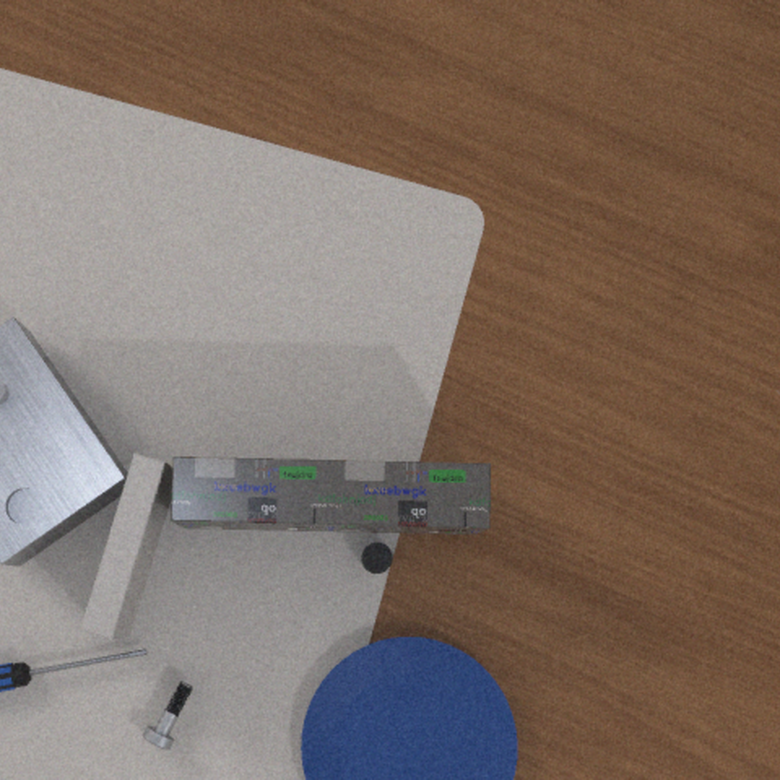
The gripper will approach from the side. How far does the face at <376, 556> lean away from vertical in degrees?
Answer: 90
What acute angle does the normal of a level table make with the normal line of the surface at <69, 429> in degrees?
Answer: 0
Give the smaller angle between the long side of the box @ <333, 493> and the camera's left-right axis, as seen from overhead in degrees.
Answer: 1
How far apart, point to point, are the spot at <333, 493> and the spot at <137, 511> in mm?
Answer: 113
